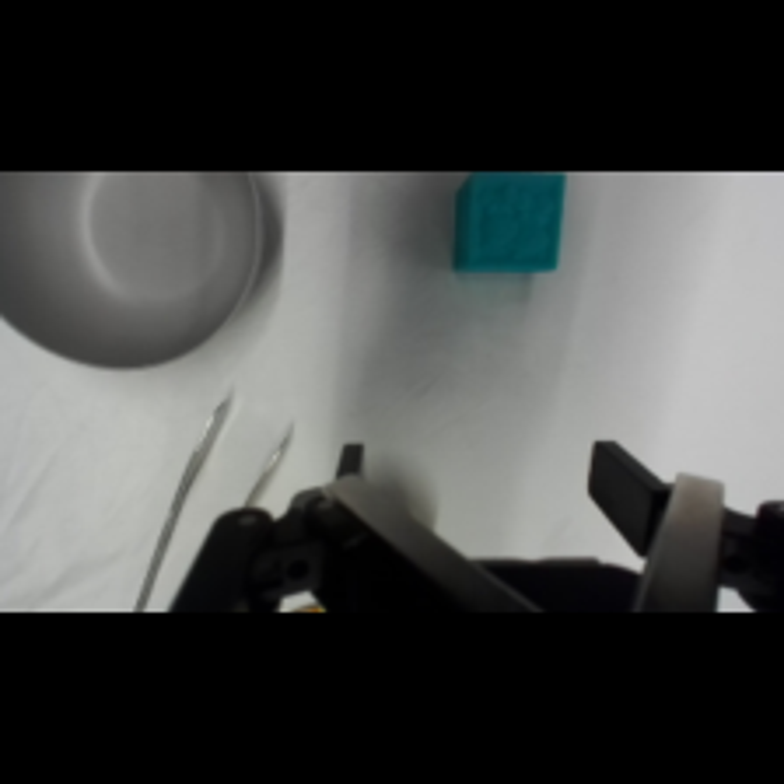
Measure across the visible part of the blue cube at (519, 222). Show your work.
Real span: about 5.9 cm
Edge pixels: (460, 222), (561, 222)
Apparent span = 561 - 460 = 101 px
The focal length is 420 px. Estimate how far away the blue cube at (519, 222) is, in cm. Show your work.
Distance = focal length * real span / apparent span = 420 * 5.9 / 101 = 24.5 cm
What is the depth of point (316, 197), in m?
0.291
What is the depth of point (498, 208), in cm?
24.8
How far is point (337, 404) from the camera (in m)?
0.323
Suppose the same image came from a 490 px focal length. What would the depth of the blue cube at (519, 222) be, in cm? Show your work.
Distance = focal length * real span / apparent span = 490 * 5.9 / 101 = 28.6 cm
